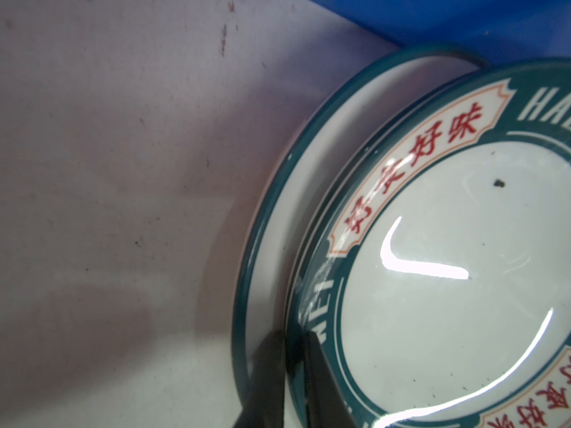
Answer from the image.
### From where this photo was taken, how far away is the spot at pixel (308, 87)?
about 10 centimeters

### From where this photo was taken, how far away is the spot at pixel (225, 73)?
about 9 centimeters

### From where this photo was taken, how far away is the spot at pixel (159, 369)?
about 10 centimeters

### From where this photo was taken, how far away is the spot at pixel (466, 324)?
about 13 centimeters

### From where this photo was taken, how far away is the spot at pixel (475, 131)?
about 9 centimeters

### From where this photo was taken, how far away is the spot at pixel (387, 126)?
about 8 centimeters

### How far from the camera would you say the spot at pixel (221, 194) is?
about 10 centimeters

